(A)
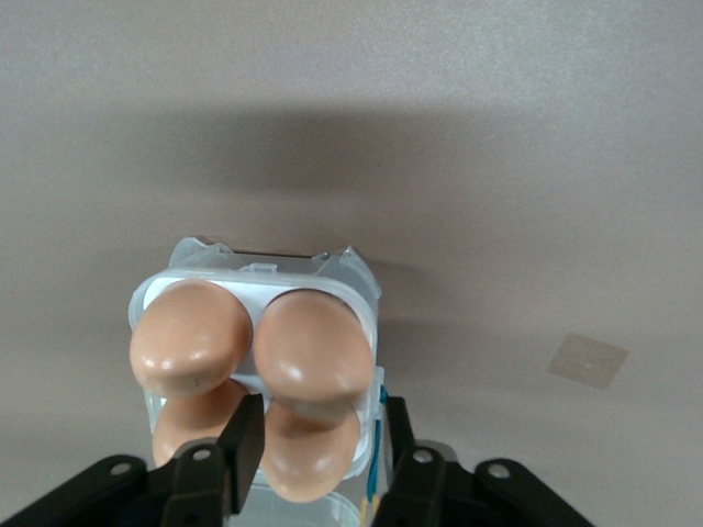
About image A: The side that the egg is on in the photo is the left.
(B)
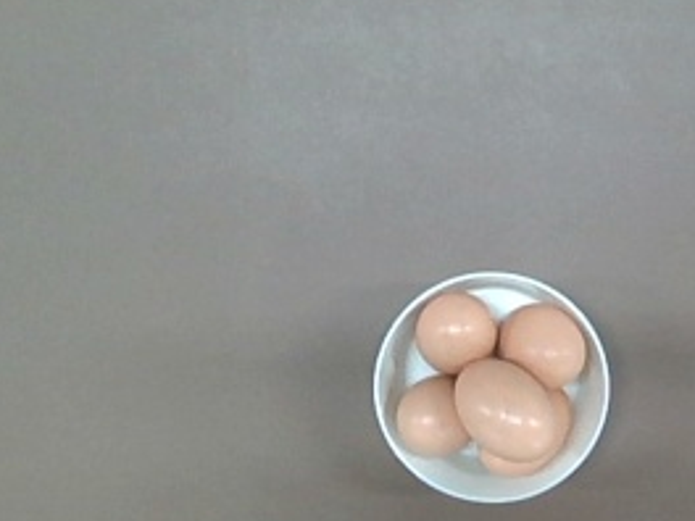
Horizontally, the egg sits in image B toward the right.
